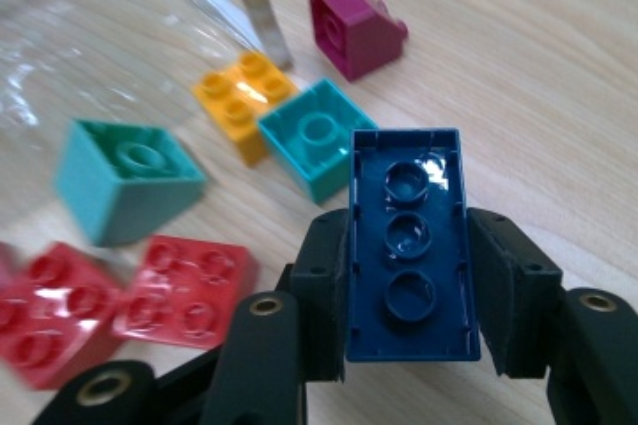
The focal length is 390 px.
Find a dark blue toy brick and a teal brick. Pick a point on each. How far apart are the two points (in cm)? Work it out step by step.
Dark blue toy brick: pixel (413, 323), depth ~ 8.2 cm
Teal brick: pixel (128, 179), depth ~ 11.7 cm
Offset across the image ~ 9.0 cm
Depth offset = 11.7 - 8.2 = 3.5 cm
Total distance = sqrt(offset across the image**2 + depth offset**2) = sqrt(9.0**2 + 3.5**2) = 9.7 cm
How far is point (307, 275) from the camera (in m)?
0.067
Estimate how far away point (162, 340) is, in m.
0.107
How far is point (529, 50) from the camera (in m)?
0.182
